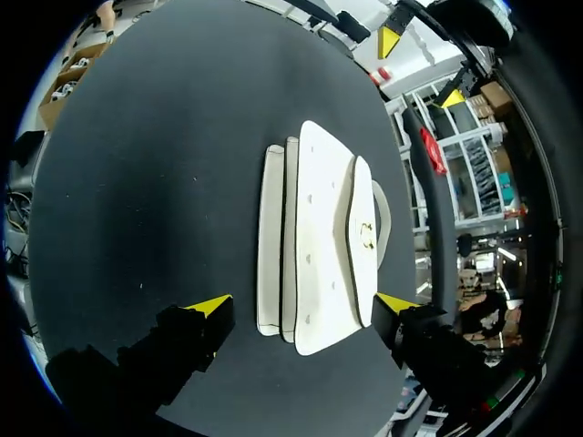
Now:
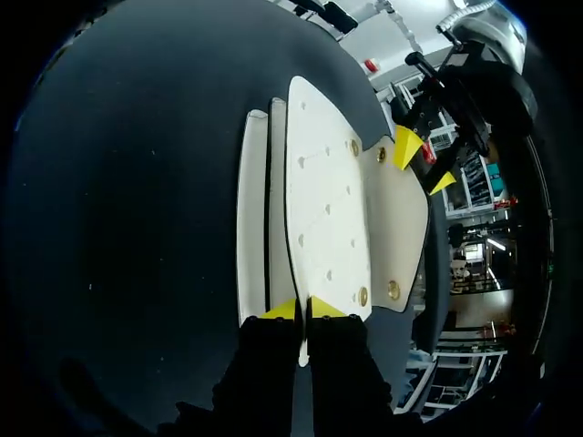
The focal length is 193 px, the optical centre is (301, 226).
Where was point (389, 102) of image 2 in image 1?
[401, 113]
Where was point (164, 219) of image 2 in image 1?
[205, 238]
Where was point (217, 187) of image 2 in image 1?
[246, 212]
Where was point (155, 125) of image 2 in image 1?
[192, 159]
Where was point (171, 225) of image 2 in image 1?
[211, 242]
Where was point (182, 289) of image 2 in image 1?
[219, 290]
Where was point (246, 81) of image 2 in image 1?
[265, 115]
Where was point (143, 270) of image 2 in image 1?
[188, 276]
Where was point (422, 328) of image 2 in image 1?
hidden
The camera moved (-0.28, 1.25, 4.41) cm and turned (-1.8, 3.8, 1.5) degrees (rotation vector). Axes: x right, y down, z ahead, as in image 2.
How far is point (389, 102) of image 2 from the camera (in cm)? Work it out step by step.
Match in image 1: (401, 113)
Lens distortion: too large to triangulate
Depth: about 93.1 cm
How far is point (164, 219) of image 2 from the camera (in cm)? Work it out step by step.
Match in image 1: (205, 238)
Lens distortion: too large to triangulate
Depth: about 10.4 cm
